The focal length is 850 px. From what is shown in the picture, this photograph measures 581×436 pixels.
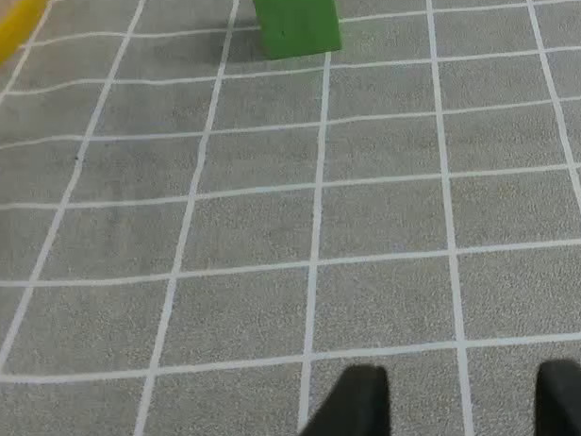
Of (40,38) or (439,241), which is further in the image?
(40,38)

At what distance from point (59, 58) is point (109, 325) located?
0.179 m

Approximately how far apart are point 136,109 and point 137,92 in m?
0.014

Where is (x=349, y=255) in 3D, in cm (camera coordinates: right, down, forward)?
(2.1, 1.3, 30.2)

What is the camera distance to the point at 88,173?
360mm

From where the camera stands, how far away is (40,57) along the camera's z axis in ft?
1.417

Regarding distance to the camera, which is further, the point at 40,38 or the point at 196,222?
the point at 40,38

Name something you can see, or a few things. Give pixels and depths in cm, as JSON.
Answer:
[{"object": "cube", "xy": [292, 0], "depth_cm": 38.2}]

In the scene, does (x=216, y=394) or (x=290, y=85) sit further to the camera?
(x=290, y=85)

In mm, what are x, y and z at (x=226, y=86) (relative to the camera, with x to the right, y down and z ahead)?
(-28, -59, 391)

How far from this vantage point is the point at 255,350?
0.279 meters

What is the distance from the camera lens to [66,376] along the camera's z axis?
0.937 ft

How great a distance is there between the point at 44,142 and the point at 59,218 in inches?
2.03

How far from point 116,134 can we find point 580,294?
0.680 feet

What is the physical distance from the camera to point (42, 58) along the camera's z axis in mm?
431

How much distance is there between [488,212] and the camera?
11.99 inches

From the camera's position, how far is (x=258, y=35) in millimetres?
418

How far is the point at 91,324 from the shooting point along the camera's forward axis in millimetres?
300
